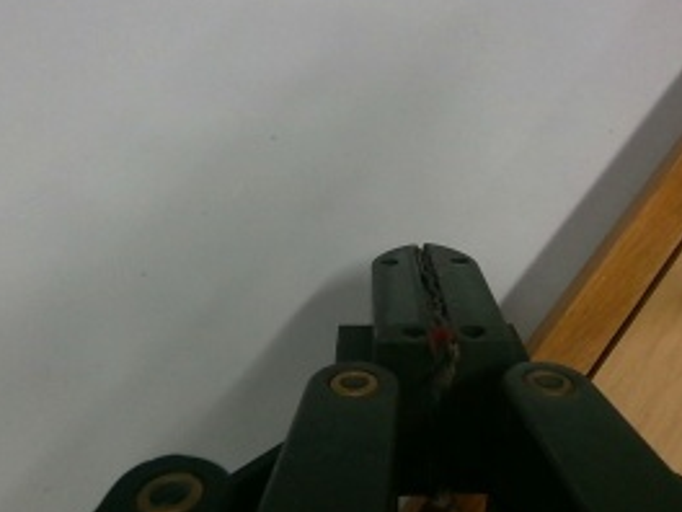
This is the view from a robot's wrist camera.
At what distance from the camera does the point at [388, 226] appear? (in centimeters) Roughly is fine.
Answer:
About 12 cm.
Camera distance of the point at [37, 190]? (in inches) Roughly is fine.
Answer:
The camera is 5 in from the point at [37, 190].
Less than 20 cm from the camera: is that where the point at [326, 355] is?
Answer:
yes
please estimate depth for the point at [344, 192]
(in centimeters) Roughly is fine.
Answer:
Somewhere near 12 cm.
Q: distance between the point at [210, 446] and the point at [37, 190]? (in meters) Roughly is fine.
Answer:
It comes to 0.07 m.
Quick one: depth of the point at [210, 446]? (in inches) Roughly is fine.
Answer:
The depth is 4 in.
